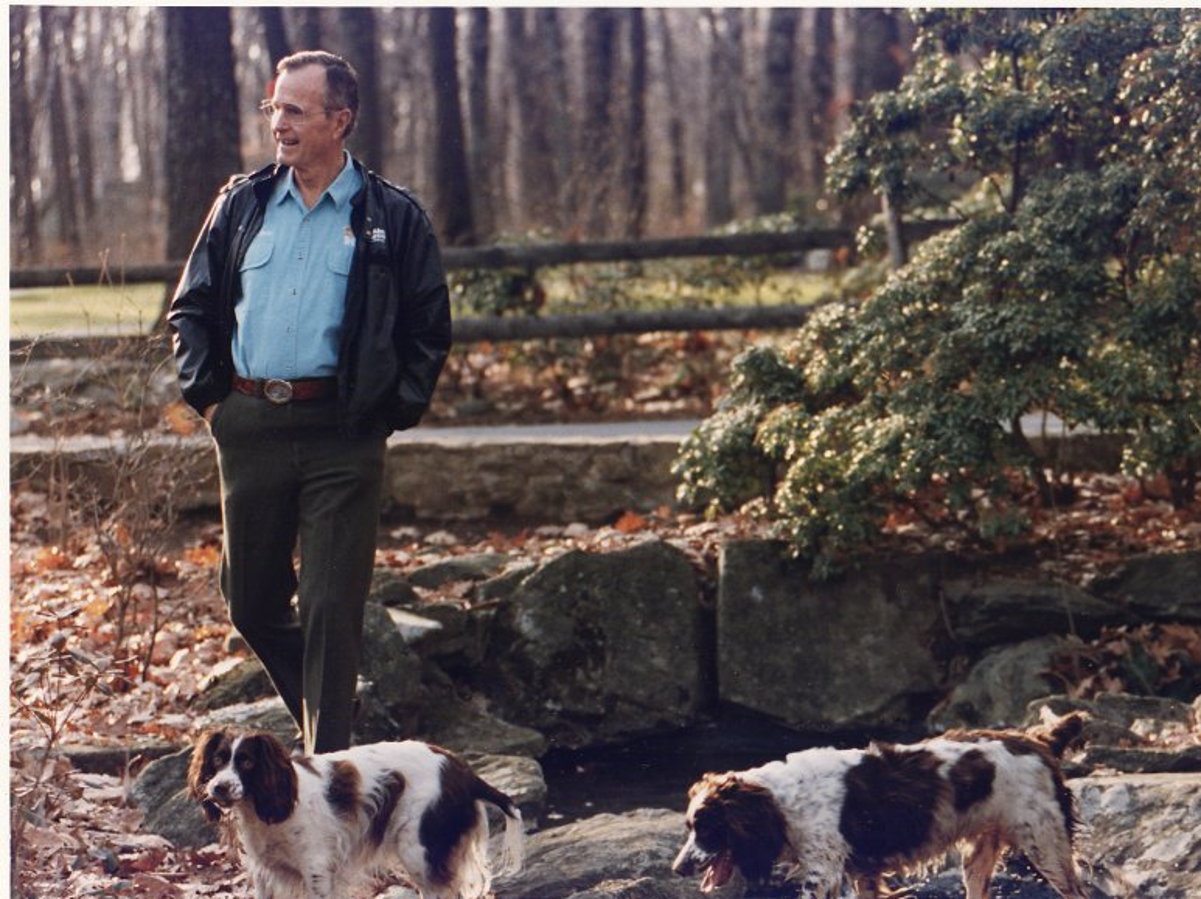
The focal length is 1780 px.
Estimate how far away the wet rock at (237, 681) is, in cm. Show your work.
Edges: (188, 702), (270, 678)
Actual size ≈ 39.8 cm
Apparent size = √((270 - 188)² + (702 - 678)²) = 85 px
Depth = focal length × actual size / apparent size = 1780 × 39.8 / 85 = 833.5 cm
